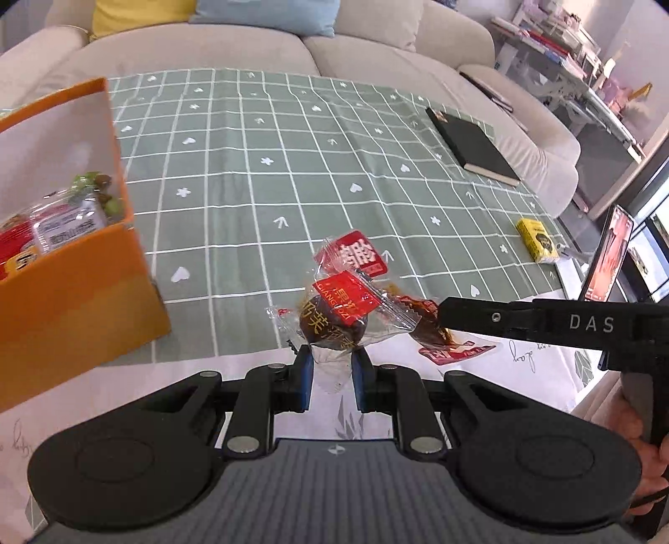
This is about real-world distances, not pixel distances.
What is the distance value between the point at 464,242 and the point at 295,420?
0.281 metres

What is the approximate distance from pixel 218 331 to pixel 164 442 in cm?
17.0

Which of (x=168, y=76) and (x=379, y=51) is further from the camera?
(x=379, y=51)

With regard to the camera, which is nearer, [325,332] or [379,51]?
[325,332]

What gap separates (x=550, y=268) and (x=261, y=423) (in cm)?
47.9

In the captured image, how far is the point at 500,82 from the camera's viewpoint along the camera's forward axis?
3.200ft

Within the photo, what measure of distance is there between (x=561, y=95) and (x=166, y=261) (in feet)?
5.612

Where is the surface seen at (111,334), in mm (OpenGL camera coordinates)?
(-141, -34, -157)

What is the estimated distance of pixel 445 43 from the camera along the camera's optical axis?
0.990 m

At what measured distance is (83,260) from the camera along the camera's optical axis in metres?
0.107

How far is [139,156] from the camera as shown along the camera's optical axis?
11.48 inches

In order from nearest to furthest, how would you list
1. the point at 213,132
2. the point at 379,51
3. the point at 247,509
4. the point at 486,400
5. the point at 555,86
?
the point at 247,509
the point at 486,400
the point at 213,132
the point at 379,51
the point at 555,86

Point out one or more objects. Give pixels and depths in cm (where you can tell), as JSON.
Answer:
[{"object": "wrapped dark snack", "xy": [330, 322], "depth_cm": 14.1}, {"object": "orange box", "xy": [62, 293]}, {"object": "yellow pack", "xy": [537, 240], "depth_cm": 38.9}, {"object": "green checked cloth", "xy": [292, 167], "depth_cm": 34.3}, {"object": "reddish-brown snack pack", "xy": [425, 320]}, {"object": "tabletop", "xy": [125, 397]}]

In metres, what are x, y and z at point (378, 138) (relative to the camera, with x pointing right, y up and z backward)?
(0.064, 0.216, -0.441)

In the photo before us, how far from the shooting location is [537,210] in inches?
19.09

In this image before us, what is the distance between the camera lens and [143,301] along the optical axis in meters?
0.158

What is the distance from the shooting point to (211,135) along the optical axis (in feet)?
1.123

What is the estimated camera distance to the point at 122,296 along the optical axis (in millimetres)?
142
